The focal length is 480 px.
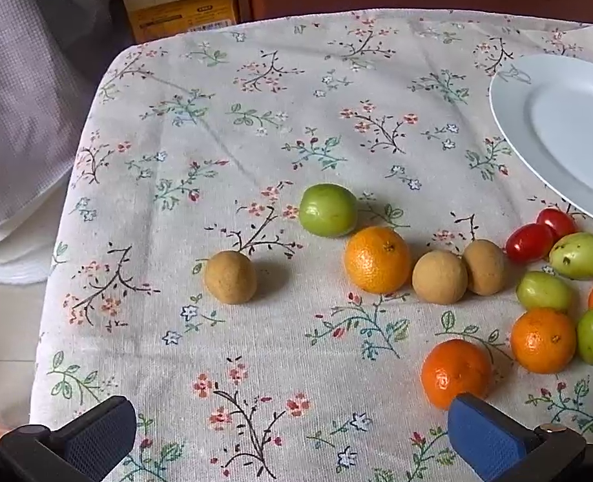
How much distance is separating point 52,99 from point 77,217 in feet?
0.933

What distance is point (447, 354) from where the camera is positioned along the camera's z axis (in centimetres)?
20.1

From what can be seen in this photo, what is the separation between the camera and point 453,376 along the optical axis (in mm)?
194

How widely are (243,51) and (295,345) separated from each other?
27.3 cm

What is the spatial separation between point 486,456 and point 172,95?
33.6cm

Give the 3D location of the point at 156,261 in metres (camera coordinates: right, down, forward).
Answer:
(-0.079, 0.011, 0.266)

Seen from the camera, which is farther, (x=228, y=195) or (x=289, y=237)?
(x=228, y=195)

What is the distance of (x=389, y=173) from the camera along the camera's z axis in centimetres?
30.0

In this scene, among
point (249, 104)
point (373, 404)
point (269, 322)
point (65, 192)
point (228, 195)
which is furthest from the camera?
point (65, 192)

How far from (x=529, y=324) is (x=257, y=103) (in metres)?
0.245

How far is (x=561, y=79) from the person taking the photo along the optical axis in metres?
0.355

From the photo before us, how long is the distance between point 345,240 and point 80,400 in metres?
0.166

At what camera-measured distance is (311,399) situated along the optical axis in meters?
0.214

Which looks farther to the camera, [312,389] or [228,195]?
[228,195]

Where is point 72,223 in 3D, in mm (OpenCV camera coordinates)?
(-141, -13, 281)

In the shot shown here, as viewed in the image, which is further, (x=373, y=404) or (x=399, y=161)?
(x=399, y=161)

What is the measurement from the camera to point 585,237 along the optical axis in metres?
0.236

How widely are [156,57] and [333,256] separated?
0.253 metres

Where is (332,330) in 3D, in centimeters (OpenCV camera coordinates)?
(1.8, 4.4, 23.5)

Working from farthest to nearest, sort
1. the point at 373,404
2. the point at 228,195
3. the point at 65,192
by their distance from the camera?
1. the point at 65,192
2. the point at 228,195
3. the point at 373,404

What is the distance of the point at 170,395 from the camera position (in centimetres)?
21.5

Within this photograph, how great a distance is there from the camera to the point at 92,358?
0.731 feet

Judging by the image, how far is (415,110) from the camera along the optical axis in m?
0.335
